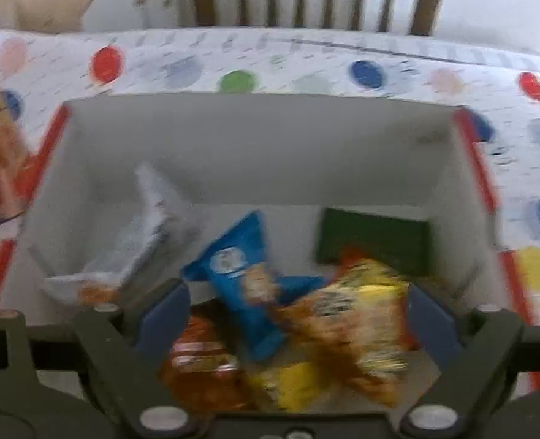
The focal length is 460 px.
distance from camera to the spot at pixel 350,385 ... 0.232m.
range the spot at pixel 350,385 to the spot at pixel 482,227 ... 0.115m.
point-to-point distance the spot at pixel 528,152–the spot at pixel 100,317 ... 0.433m.
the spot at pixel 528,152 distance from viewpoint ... 0.401m.
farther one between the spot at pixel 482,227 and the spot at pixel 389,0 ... The spot at pixel 389,0.
